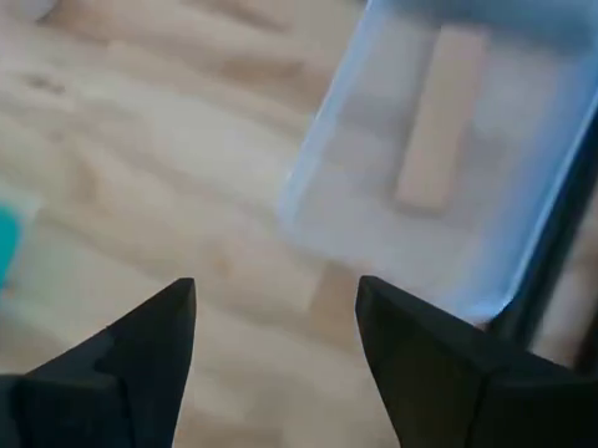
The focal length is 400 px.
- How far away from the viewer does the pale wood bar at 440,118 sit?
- 10.7 inches
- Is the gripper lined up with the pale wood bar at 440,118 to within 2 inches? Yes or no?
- no
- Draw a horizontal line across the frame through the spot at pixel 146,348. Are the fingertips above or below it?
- above
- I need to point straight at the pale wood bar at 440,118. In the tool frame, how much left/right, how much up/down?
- 4.9 inches right and 1.1 inches up
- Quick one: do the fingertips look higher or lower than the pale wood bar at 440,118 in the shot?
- lower
